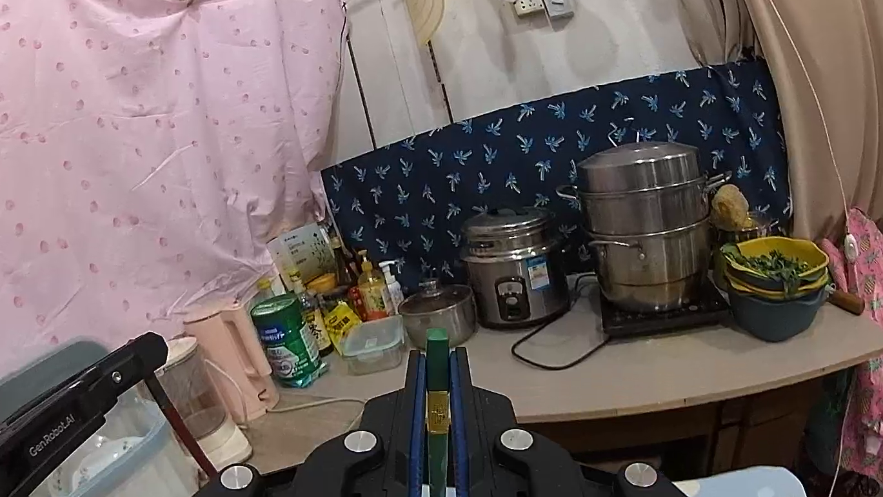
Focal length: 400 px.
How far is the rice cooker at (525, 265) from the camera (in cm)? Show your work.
True size ≈ 22.9 cm
Opposite edges: (466, 272), (561, 261)
Apparent size = sqrt((561 - 466)^2 + (272 - 261)^2) = 96 px
Distance = focal length * true size / apparent size = 400 * 22.9 / 96 = 95.4 cm
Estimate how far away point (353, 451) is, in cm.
7.3
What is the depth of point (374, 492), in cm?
6.7
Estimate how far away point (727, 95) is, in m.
0.80
